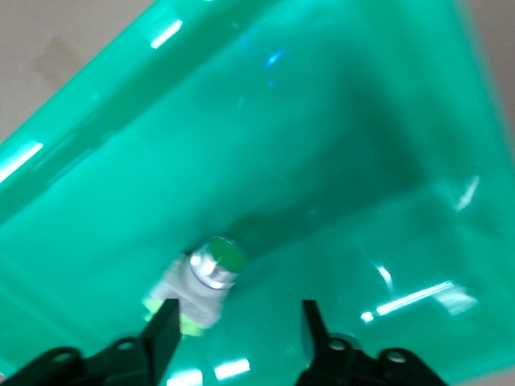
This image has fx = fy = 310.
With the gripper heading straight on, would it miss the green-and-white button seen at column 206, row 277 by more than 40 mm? No
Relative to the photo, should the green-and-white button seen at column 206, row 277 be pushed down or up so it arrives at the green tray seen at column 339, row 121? Up
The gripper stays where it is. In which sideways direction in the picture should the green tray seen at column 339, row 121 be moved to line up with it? Left
